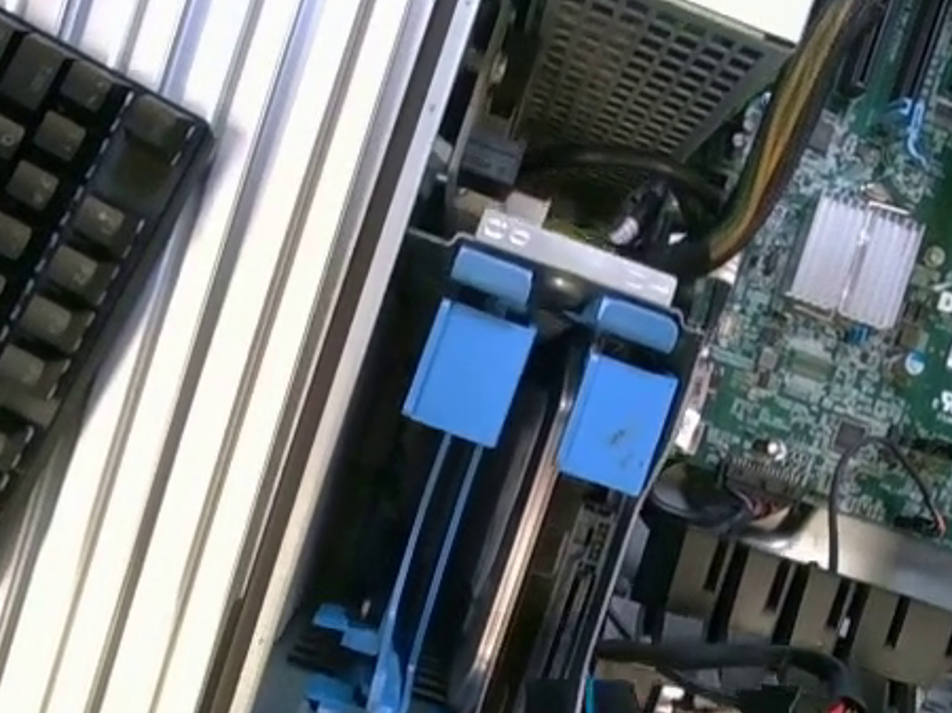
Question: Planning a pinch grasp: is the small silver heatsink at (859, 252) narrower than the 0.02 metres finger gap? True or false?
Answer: false

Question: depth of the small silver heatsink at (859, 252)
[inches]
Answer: 12.5 inches

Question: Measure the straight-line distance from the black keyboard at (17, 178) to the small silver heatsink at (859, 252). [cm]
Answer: 30.4 centimetres

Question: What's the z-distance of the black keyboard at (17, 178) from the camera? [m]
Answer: 0.280 metres

